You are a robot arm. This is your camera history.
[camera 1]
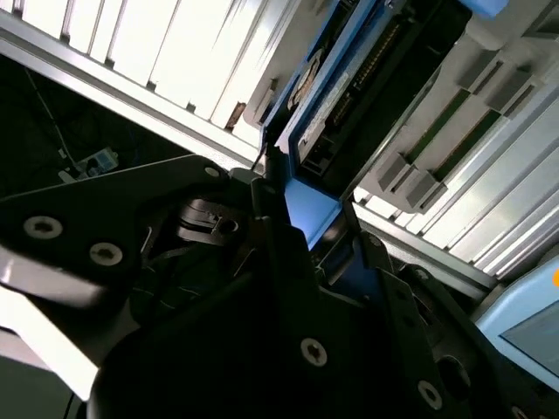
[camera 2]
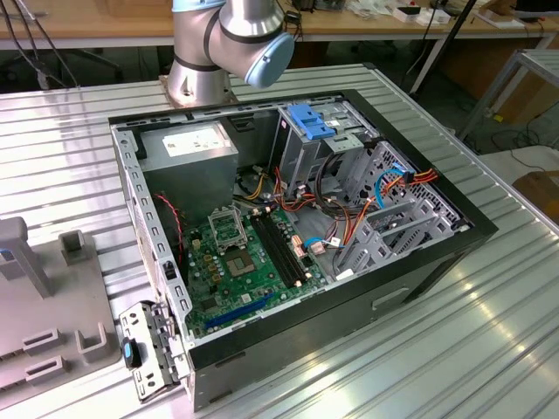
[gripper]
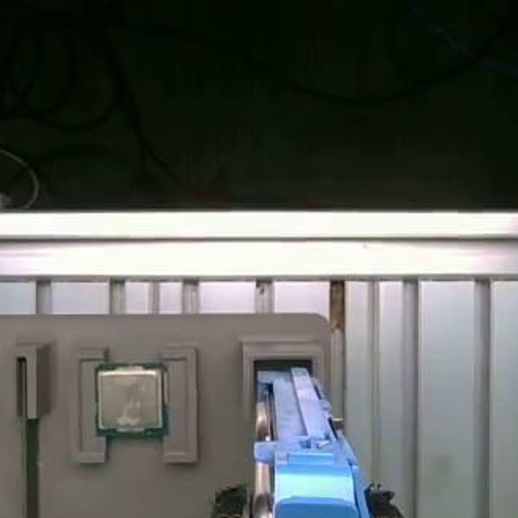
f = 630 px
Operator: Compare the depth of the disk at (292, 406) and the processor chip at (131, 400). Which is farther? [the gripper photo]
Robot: the processor chip
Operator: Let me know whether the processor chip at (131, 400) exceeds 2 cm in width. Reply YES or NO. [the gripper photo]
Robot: YES
